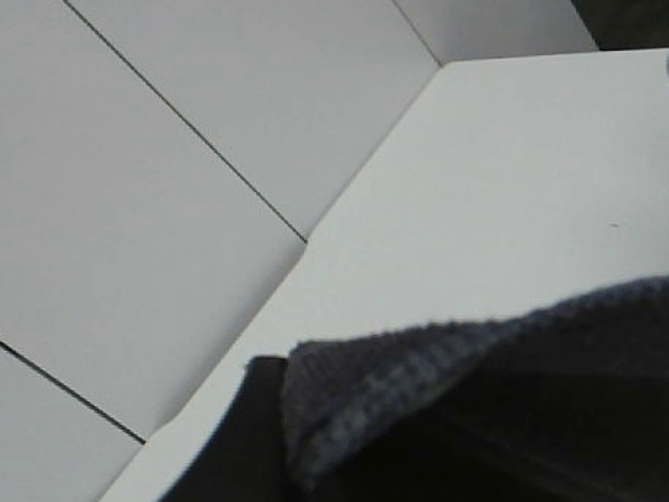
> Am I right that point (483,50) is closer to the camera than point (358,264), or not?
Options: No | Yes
No
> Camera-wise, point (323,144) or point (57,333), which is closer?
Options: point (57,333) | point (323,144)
point (57,333)
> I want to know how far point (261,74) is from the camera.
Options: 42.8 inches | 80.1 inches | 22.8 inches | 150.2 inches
42.8 inches
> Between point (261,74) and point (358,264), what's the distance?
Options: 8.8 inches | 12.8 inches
12.8 inches
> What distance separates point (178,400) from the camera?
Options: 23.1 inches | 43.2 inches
43.2 inches
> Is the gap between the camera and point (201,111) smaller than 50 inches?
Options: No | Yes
Yes
